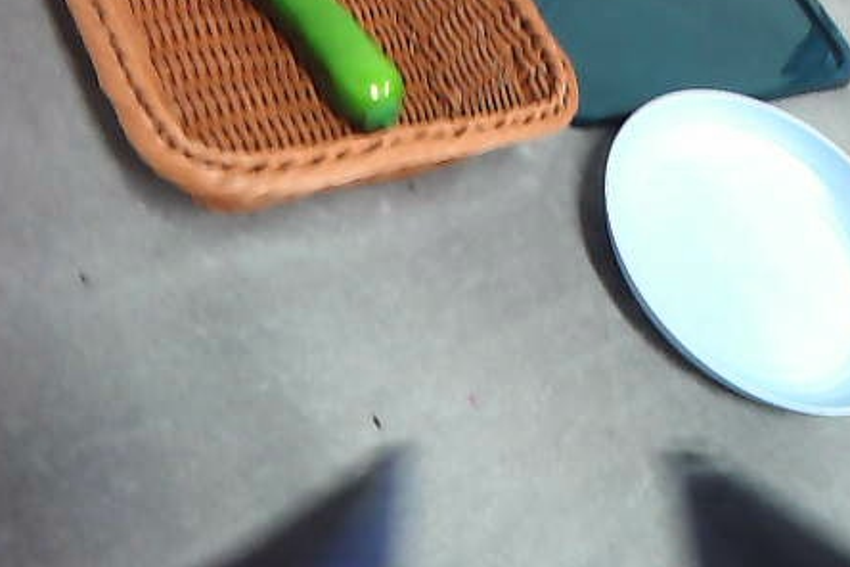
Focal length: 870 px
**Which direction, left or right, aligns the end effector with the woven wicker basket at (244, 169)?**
From what I can see, left.

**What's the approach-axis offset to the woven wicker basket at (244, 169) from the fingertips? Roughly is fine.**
20 cm forward.

